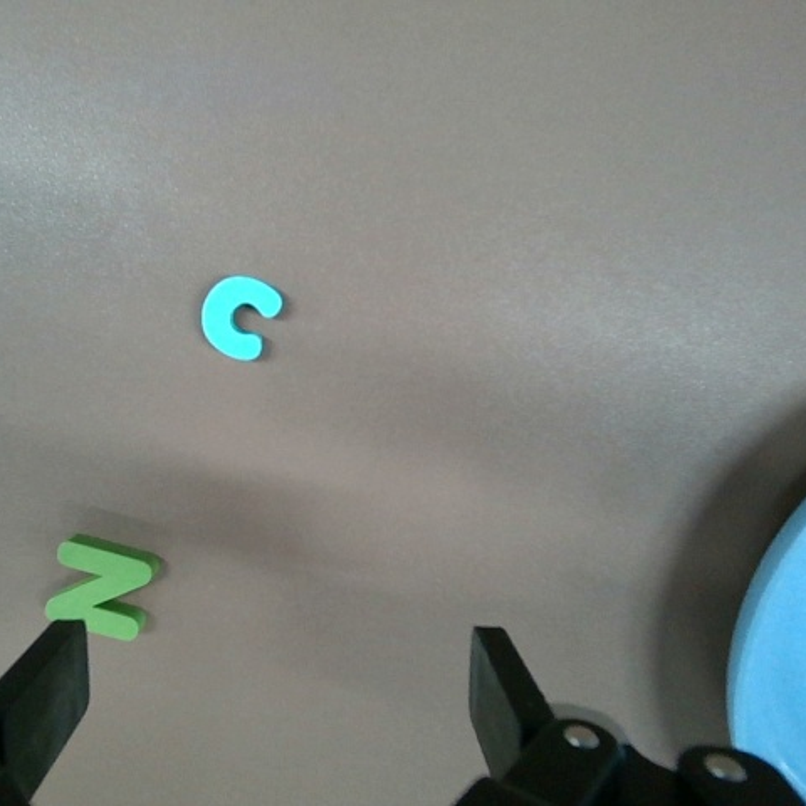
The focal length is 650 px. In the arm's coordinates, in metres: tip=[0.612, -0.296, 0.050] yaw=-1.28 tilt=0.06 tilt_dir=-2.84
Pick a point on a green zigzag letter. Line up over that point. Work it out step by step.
Green zigzag letter: at (123, 570)
Spot straight below the gripper: (290, 570)
Gap right in the picture ≈ -0.054 m
Gap up in the picture ≈ 0.005 m
Picture right, in the arm's axes = (cos(yaw), sin(yaw)) = (cos(-1.28), sin(-1.28)) = (0.287, -0.958)
Picture up, in the arm's axes = (-sin(yaw), cos(yaw)) = (0.958, 0.287)
Move = gap right × picture right + gap up × picture up = -0.054 × (0.287, -0.958) + 0.005 × (0.958, 0.287) = (-0.011, 0.053) m
Goal = tip + move = (0.612, -0.296) + (-0.011, 0.053) = (0.601, -0.243) m
Length of the move = √((-0.011)² + 0.053²) = 0.054 m
Already lined up (within 0.02 m)? 0.054 ≥ 0.02, so no
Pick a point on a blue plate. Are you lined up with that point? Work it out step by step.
Blue plate: at (791, 659)
Spot straight below the gripper: (290, 570)
Gap right in the picture ≈ 0.170 m
Gap up in the picture ≈ -0.033 m
Picture right, in the arm's axes = (cos(yaw), sin(yaw)) = (cos(-1.28), sin(-1.28)) = (0.287, -0.958)
Picture up, in the arm's axes = (-sin(yaw), cos(yaw)) = (0.958, 0.287)
Move = gap right × picture right + gap up × picture up = 0.170 × (0.287, -0.958) + (-0.033) × (0.958, 0.287) = (0.017, -0.172) m
Goal = tip + move = (0.612, -0.296) + (0.017, -0.172) = (0.629, -0.468) m
Length of the move = √(0.017² + (-0.172)²) = 0.173 m
Lined up (within 0.02 m)? 0.173 ≥ 0.02, so no
